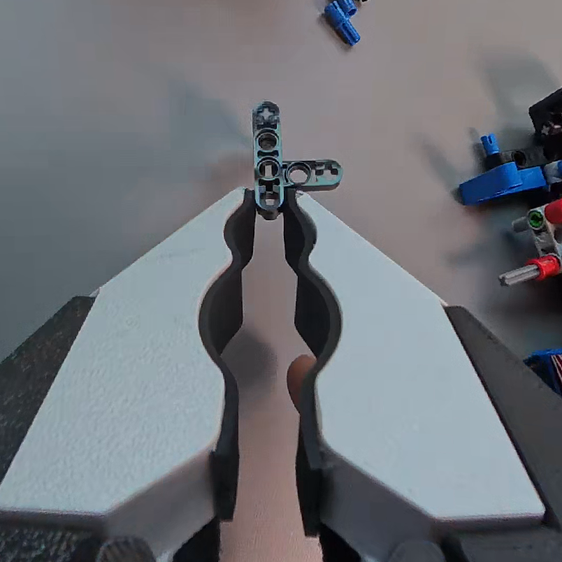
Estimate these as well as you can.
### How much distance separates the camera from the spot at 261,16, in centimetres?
Roughly 18.1 cm.

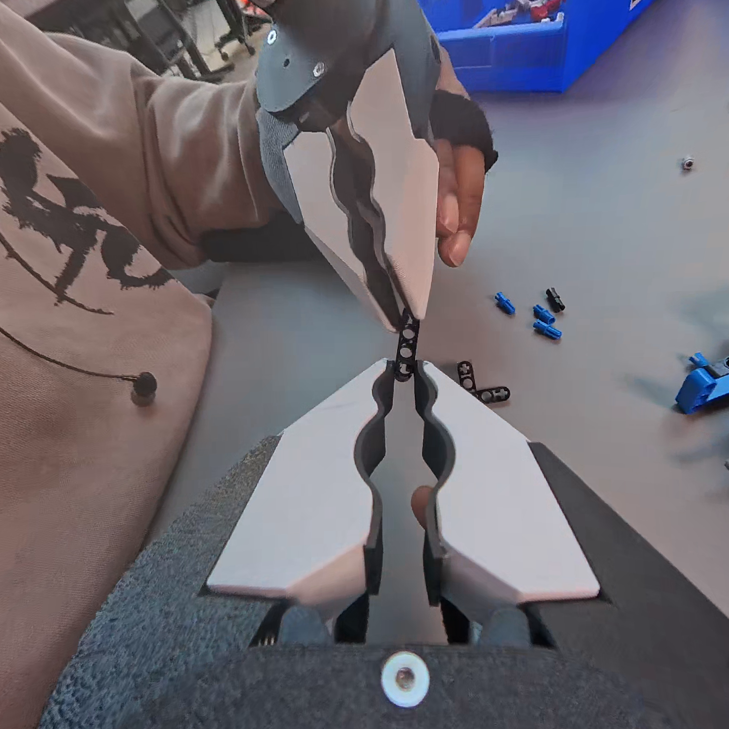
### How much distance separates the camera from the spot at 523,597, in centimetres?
Roughly 5.7 cm.

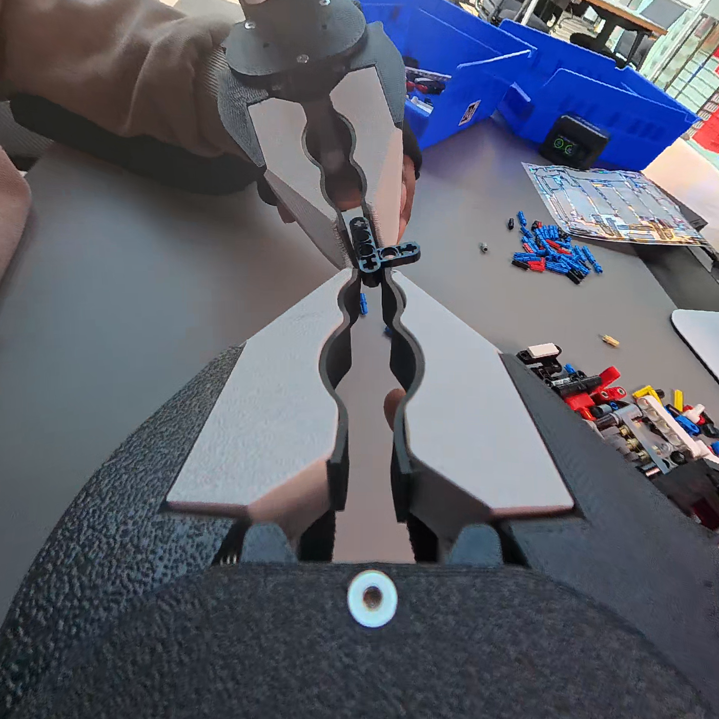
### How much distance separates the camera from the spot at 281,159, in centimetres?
Roughly 17.5 cm.

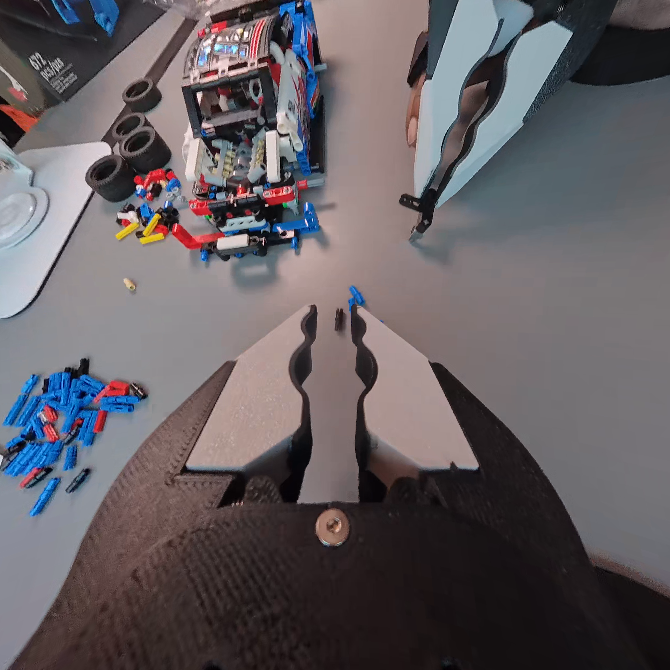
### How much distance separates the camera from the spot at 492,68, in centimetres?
Roughly 18.7 cm.

